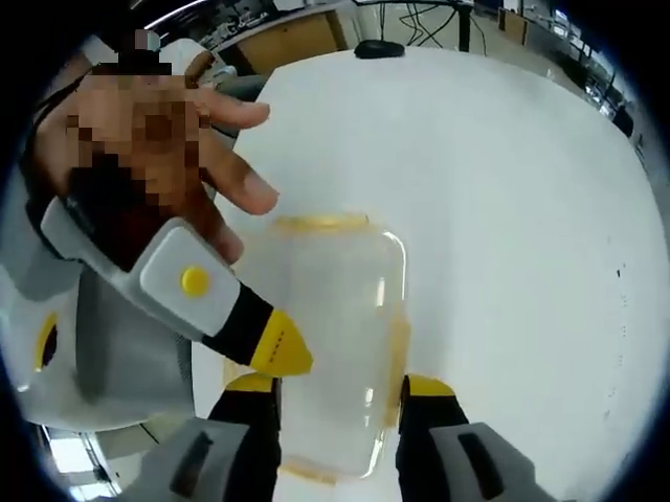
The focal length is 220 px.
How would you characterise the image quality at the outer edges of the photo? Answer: The outer edges are darkened and distorted by the wide-angle lens.
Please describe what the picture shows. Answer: A wide-angle view shows a clear rectangular container with yellowish edges on a white table, with yellow-tipped gripper jaws at the bottom and a person's hand alongside a grey and white device with a yellow tip on the left.
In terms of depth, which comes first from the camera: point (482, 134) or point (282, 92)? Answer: point (482, 134)
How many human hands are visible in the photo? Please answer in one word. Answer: One
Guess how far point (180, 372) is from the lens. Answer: around 230 mm
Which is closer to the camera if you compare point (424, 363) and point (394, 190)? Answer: point (424, 363)
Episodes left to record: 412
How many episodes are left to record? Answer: There are 412 episodes left to record.
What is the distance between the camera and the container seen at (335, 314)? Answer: around 195 mm
